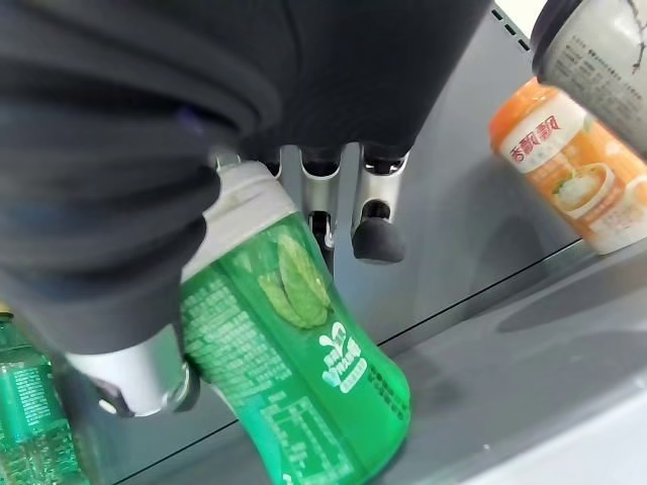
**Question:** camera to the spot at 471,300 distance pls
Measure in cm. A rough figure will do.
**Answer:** Approximately 26 cm.

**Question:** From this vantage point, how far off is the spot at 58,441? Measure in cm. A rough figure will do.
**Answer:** Approximately 25 cm.

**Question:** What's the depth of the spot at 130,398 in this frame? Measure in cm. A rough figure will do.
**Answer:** Approximately 8 cm.

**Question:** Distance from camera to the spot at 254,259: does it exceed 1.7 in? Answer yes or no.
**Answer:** Yes.

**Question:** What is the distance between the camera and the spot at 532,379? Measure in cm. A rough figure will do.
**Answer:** Approximately 11 cm.

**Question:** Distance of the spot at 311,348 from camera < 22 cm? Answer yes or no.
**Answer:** Yes.

